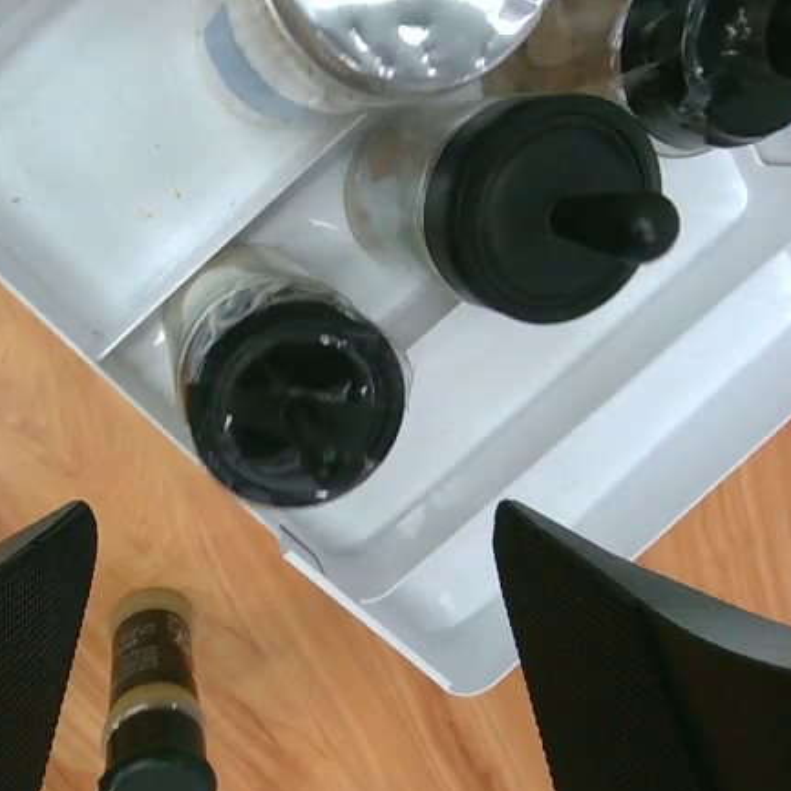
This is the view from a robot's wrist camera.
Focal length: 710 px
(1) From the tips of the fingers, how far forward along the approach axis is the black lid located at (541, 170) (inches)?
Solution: 3.4
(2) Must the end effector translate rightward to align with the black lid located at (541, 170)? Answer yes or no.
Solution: Yes.
